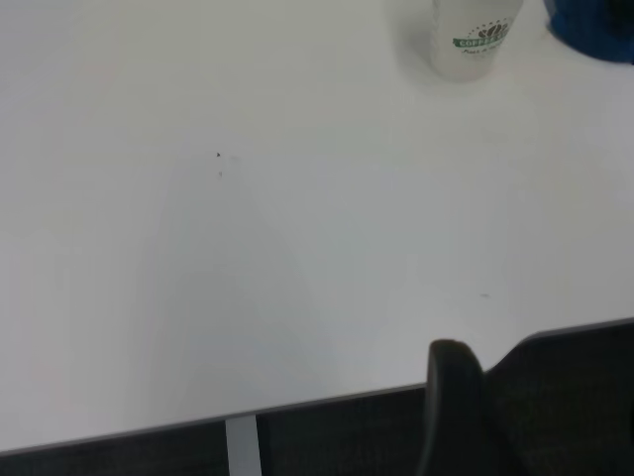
Which sits in front relative to the camera, the spot at pixel (288, 120) or the spot at pixel (311, 331)? -> the spot at pixel (311, 331)
For this image, determine the depth of the spot at pixel (568, 392). -> approximately 1.395 m
The spot at pixel (287, 43) vs the spot at pixel (394, 246): is the first one nearer the camera? (yes/no) -> no
What's the depth of the spot at pixel (470, 41) in this frame? -> approximately 0.530 m
